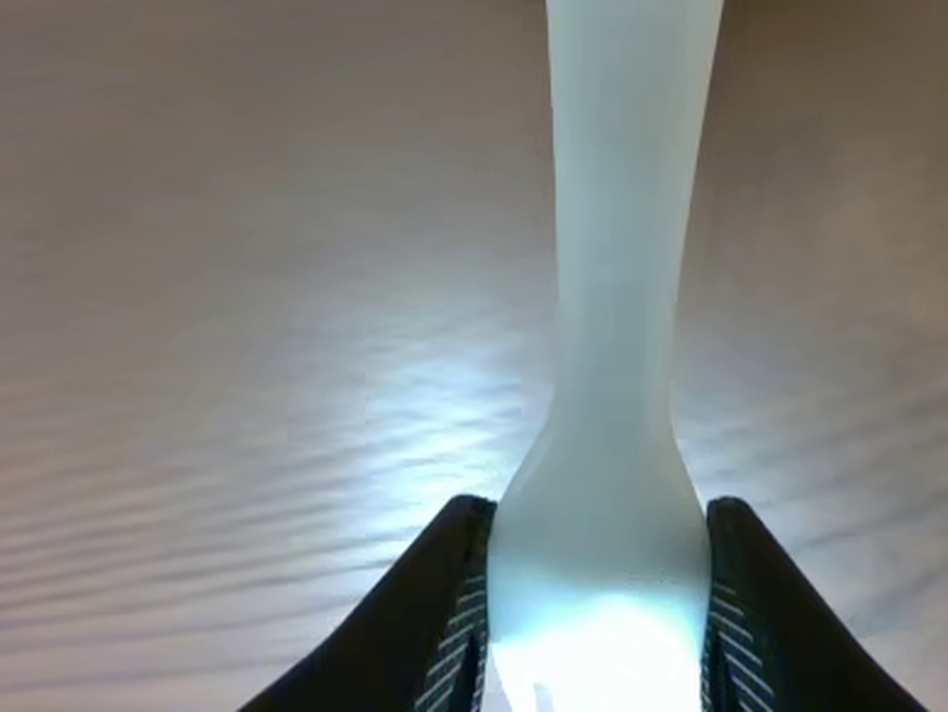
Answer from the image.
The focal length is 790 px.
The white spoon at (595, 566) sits 9 cm from the camera.
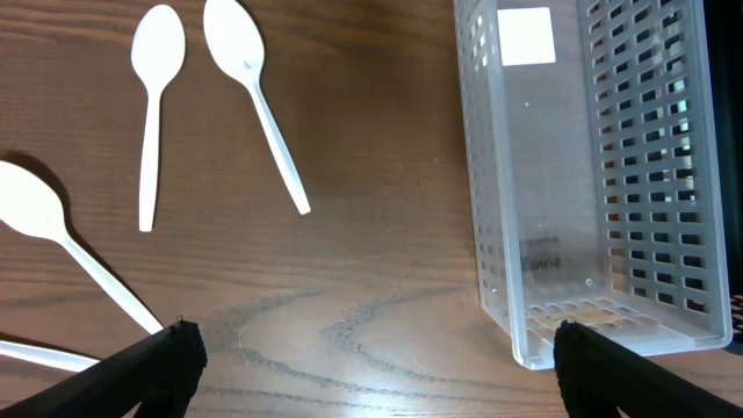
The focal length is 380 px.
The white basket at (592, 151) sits 30 cm from the camera.
